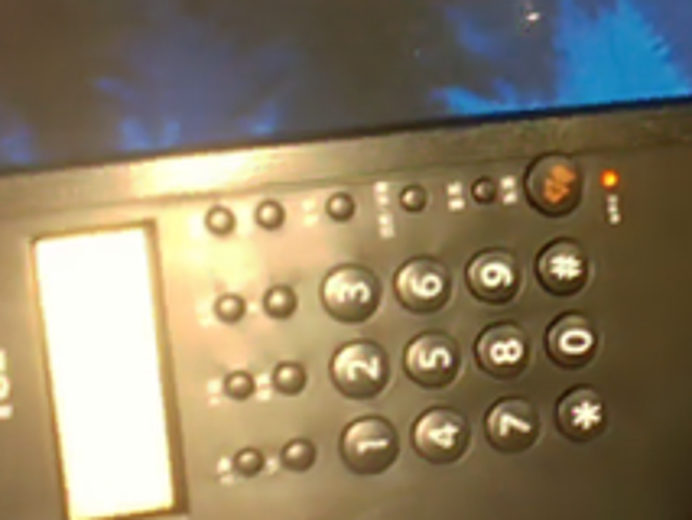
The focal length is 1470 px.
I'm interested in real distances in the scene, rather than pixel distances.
From pixel (287, 56) to pixel (592, 8) it is 5.1 cm.
From where the picture was taken, pixel (125, 82) is about 25.3 cm away.
Looking through the camera, pixel (592, 8) is about 24.3 cm away.
The z-distance from the camera to pixel (469, 27) is 24.6 cm.
